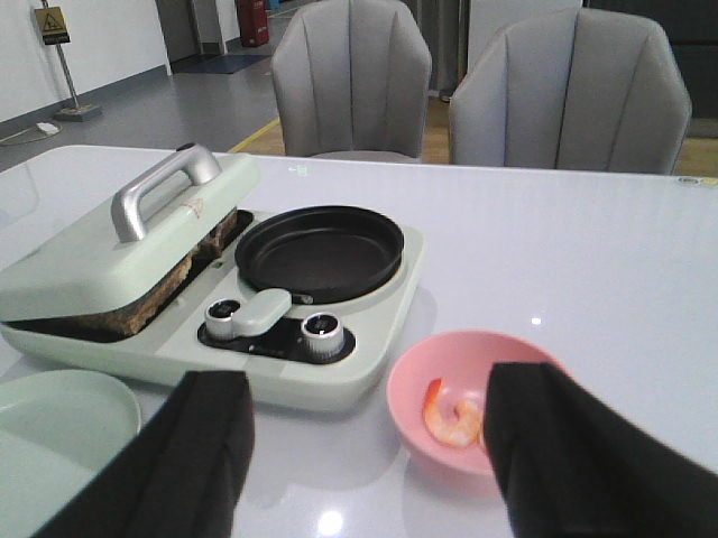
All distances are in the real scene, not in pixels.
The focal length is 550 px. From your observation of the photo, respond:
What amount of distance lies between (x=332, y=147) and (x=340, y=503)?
1.546 meters

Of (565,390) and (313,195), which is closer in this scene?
(565,390)

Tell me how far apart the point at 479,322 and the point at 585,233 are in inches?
9.15

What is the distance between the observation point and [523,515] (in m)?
0.086

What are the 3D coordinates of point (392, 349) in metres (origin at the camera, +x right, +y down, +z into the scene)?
(0.029, 0.075, 0.445)

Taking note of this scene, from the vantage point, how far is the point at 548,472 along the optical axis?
78 millimetres

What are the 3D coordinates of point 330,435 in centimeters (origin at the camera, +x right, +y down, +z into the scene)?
(-2.0, 14.0, 43.2)

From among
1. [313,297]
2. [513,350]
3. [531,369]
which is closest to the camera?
[531,369]

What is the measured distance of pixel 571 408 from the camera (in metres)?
0.087

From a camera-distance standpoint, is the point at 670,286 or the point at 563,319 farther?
the point at 670,286

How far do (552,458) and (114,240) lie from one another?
453 mm

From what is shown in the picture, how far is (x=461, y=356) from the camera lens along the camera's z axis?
43.4 centimetres

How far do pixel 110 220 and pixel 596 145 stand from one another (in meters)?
1.044

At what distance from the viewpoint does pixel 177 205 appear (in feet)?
1.638

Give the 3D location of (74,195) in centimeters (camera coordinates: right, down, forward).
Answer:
(-44.2, -9.5, 87.4)

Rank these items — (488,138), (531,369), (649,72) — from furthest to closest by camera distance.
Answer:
(488,138)
(649,72)
(531,369)

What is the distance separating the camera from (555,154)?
1.278 m

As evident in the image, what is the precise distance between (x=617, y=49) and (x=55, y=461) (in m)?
1.214

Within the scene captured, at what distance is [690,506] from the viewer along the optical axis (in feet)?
0.204

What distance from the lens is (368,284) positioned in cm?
48.2

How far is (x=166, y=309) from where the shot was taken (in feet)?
1.600

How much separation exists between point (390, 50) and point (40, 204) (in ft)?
3.772

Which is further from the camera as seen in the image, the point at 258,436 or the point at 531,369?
the point at 258,436
